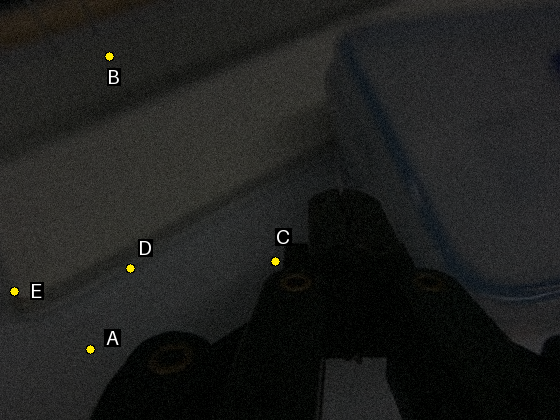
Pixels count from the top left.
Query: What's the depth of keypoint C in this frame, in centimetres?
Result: 16.4 centimetres
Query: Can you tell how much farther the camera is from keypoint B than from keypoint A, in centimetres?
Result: 8.2 centimetres
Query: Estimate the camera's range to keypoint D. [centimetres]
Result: 16.3 centimetres
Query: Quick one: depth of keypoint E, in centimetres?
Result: 14.8 centimetres
